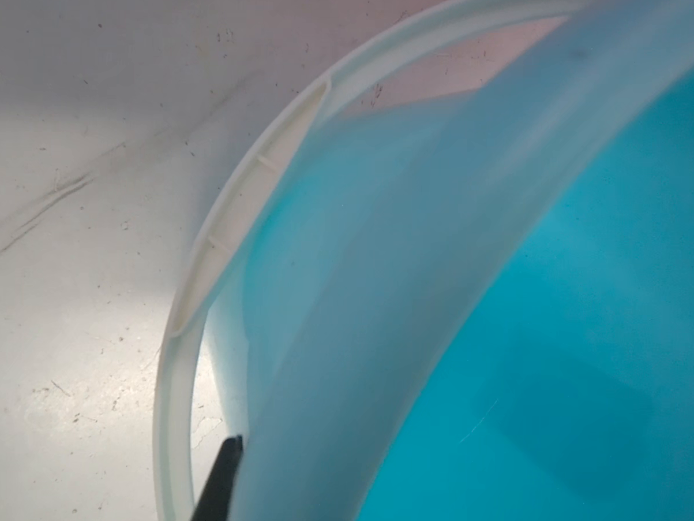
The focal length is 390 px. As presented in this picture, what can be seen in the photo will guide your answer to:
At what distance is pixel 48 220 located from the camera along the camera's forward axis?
165 mm

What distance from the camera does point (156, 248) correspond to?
19.7 cm

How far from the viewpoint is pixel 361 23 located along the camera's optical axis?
23.9 centimetres

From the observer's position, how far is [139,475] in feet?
0.717

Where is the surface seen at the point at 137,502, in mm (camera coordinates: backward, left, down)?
(-222, 127, 137)

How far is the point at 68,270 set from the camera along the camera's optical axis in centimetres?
17.4

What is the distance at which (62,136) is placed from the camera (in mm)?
161

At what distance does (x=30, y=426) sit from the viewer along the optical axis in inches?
7.07

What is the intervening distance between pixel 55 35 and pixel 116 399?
6.97 inches

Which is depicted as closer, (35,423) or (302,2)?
(35,423)

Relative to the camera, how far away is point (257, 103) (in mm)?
212

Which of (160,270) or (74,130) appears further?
(160,270)

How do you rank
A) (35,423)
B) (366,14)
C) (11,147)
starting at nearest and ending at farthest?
1. (11,147)
2. (35,423)
3. (366,14)

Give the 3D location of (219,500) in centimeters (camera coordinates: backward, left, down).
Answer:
(-7.0, 2.4, 4.1)

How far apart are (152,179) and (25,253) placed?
6.9 centimetres

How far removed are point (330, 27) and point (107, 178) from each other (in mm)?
152

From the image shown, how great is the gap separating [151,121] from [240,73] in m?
0.055

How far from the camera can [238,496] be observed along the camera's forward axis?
6.8 centimetres

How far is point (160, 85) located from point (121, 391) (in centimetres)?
15.8

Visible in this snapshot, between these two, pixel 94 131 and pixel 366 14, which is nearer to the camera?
pixel 94 131

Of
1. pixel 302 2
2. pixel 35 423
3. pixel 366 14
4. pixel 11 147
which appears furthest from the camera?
pixel 366 14

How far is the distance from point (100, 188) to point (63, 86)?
46 mm

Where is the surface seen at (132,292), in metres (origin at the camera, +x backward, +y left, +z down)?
(-0.195, 0.117, 0.017)
